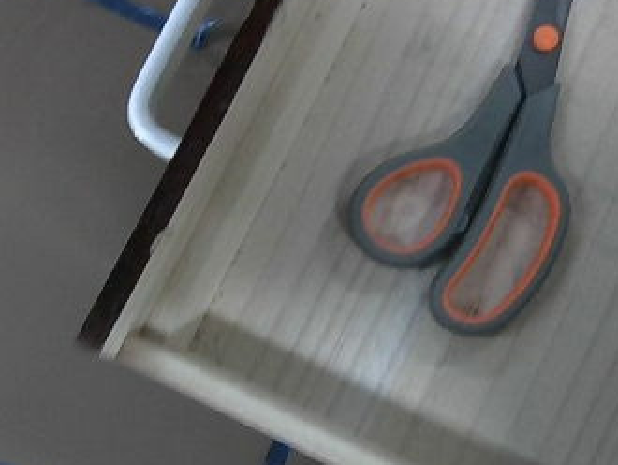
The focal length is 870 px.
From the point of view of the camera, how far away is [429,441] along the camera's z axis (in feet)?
1.118

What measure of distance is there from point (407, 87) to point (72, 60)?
0.202 m

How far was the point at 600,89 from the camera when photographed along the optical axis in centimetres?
35.4

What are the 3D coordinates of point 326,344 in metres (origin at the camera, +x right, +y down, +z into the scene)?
(0.007, 0.045, 0.346)

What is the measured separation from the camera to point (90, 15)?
0.470 meters

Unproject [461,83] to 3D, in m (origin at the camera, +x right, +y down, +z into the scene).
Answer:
(0.063, -0.061, 0.358)

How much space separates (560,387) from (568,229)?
0.063 meters

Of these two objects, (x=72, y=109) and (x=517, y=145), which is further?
(x=72, y=109)

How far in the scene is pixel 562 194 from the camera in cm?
34.4

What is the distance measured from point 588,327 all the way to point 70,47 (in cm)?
30.2

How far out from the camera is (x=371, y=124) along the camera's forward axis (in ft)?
1.171

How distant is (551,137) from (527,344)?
0.277 ft

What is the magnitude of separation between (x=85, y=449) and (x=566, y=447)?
253 mm

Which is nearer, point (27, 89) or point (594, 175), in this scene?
point (594, 175)

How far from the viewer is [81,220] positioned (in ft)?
1.523

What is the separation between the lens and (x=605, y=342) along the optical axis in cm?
34.2

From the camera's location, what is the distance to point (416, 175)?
34.9 cm

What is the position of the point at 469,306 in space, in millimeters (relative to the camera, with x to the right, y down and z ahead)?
(64, 30, 344)

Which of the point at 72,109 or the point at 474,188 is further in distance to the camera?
the point at 72,109

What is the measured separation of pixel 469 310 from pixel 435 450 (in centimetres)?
5.8

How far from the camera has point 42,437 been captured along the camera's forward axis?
458mm
